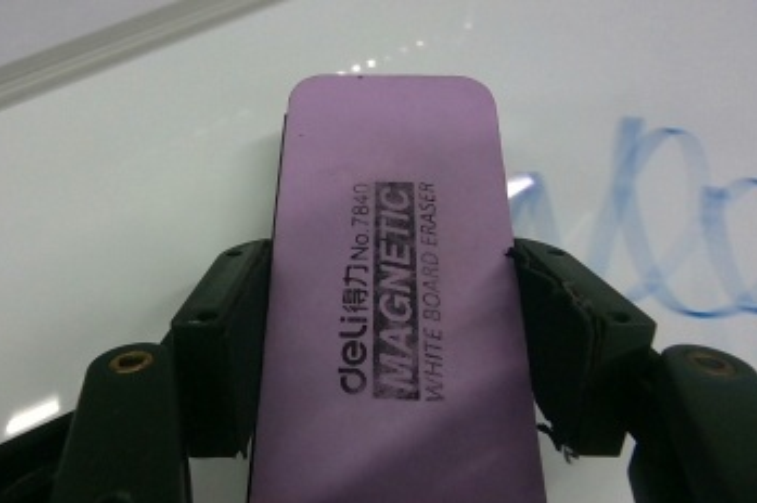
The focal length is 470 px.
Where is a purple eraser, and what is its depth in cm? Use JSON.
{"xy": [398, 430], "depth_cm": 7.6}
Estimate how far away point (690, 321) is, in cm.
11.9
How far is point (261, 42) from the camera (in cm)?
16.0
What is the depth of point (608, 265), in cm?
12.6
